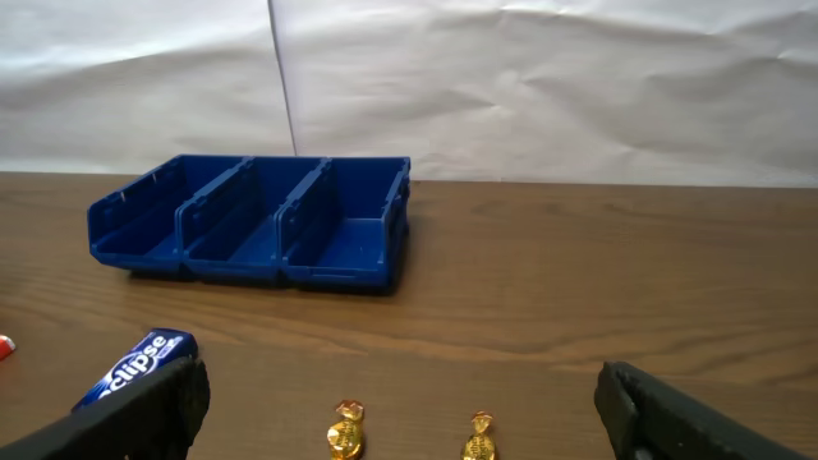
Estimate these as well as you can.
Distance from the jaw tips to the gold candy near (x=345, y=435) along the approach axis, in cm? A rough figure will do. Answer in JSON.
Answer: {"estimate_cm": 10}
